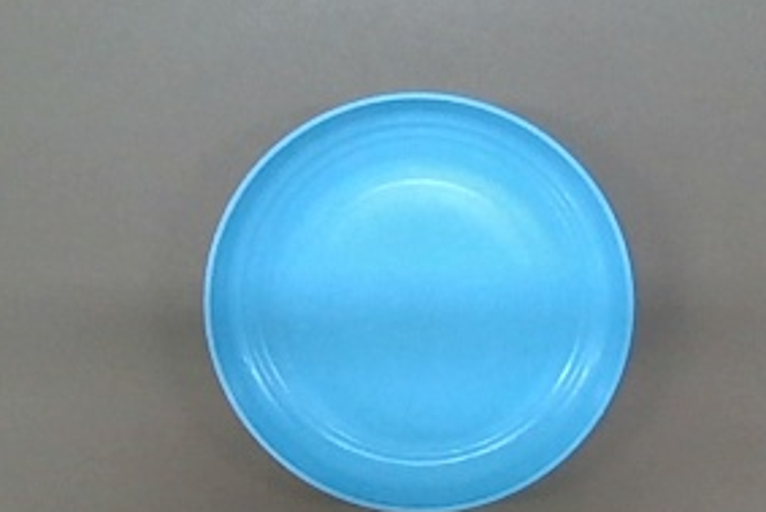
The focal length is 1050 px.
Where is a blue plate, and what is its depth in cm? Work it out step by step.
Pixel: (420, 277)
Opposite edges: (207, 303), (632, 303)
Size in the image = 632 - 207 = 425 px
Real size ≈ 19.6 cm
Depth = focal length * real size / size in the image = 1050 * 19.6 / 425 = 48.4 cm
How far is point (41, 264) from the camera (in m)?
0.498
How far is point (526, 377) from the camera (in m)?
0.510
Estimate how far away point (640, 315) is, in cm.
51.1
